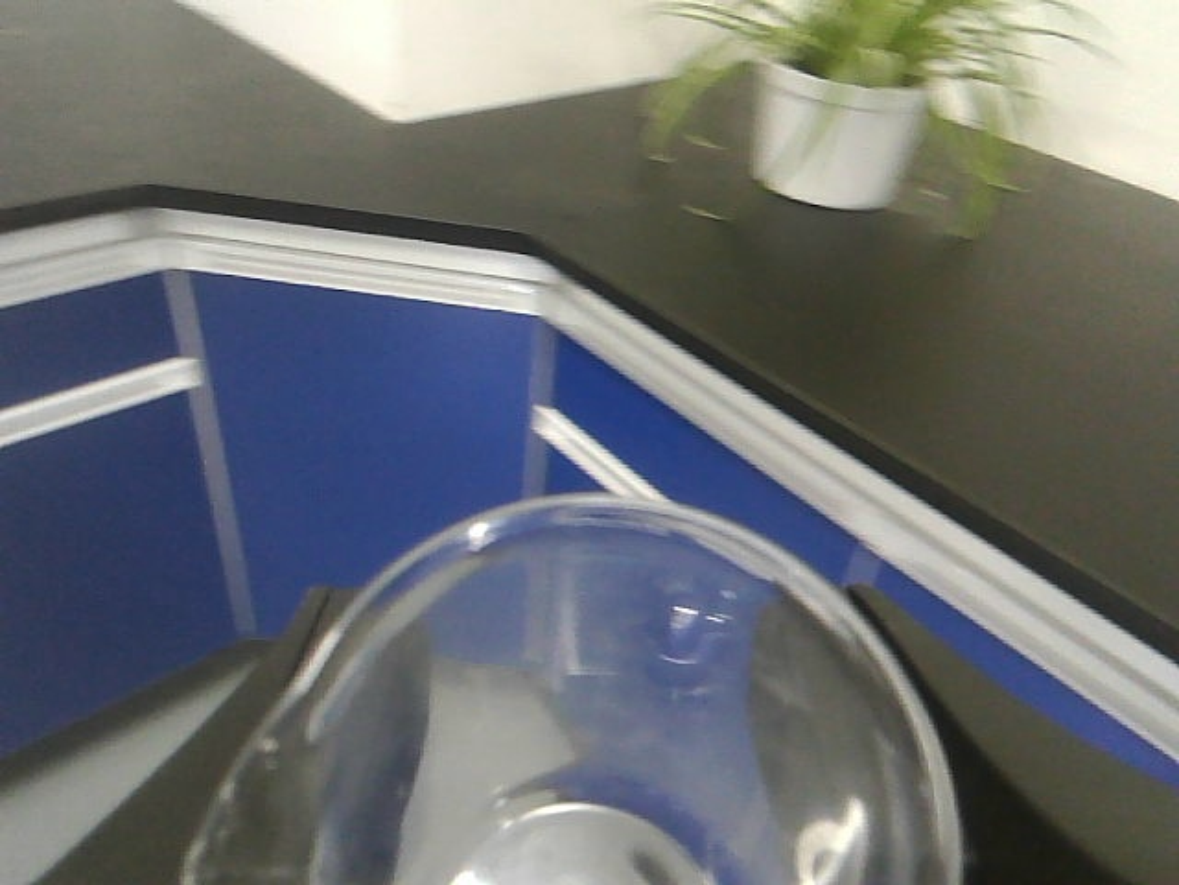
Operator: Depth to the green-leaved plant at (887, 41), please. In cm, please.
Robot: Approximately 90.5 cm.
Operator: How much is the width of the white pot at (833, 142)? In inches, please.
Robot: Approximately 6.4 in.
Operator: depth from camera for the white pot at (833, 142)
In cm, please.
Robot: Approximately 94.7 cm.
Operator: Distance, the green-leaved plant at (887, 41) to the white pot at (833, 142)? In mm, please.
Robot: Approximately 104 mm.
